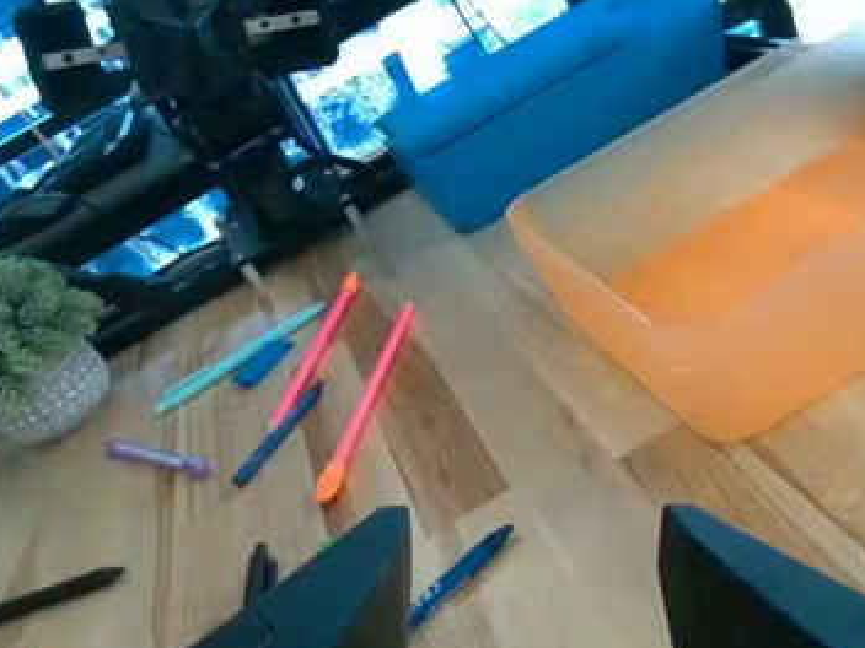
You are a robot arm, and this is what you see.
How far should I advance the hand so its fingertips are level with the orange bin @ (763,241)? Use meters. In the pointing direction, the distance still to close between the jaws and the orange bin @ (763,241) is 0.332 meters.
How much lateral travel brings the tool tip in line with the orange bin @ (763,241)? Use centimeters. To be in line with the orange bin @ (763,241), the fingertips should slide 14.5 centimeters to the right.
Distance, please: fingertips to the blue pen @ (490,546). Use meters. From the end effector fingertips to the blue pen @ (490,546) it is 0.225 meters.
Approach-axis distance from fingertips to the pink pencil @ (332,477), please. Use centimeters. In the gripper's forward direction, the gap from the tips to the pink pencil @ (332,477) measures 27.6 centimeters.
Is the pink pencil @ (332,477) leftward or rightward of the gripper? Measured against the claw, the pink pencil @ (332,477) lies left.
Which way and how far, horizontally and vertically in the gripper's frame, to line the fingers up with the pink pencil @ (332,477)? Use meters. To center the pink pencil @ (332,477) on the tool axis, the gripper moves 0.083 meters to the left and 0.126 meters down.
